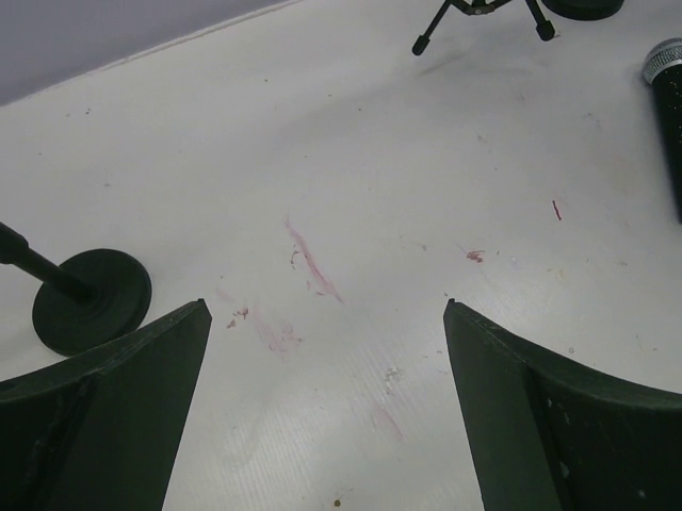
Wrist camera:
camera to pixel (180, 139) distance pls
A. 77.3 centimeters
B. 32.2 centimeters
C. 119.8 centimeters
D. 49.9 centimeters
D

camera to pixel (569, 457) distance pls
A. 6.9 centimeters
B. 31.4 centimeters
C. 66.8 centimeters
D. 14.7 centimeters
A

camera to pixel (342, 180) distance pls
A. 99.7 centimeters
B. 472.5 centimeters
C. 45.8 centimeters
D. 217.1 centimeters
C

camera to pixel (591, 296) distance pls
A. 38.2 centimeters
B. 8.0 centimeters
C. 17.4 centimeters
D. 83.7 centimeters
A

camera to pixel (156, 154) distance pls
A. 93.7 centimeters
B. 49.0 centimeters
B

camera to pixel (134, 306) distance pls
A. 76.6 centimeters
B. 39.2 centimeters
B

